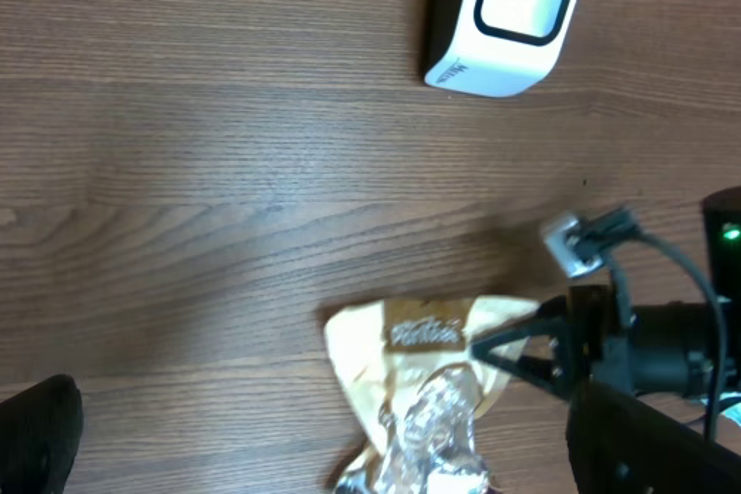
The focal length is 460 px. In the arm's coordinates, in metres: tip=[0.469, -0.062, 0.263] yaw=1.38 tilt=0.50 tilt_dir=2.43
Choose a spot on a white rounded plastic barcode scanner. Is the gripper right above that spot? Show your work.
White rounded plastic barcode scanner: at (497, 33)
Where the gripper would land: (225, 272)
Offset right in the picture ~ 0.185 m
Offset up in the picture ~ 0.174 m
Picture right, in the arm's axes = (cos(yaw), sin(yaw)) = (cos(1.38), sin(1.38)) = (0.190, 0.982)
Picture up, in the arm's axes = (-sin(yaw), cos(yaw)) = (-0.982, 0.190)
Move = offset right * picture right + offset up * picture up = 0.185 * (0.190, 0.982) + 0.174 * (-0.982, 0.190) = (-0.136, 0.215) m
Goal = tip + move = (0.469, -0.062) + (-0.136, 0.215) = (0.333, 0.153) m
Length of the move = sqrt((-0.136)**2 + 0.215**2) = 0.254 m
Lined up (within 0.02 m)? 0.254 >= 0.02, so no
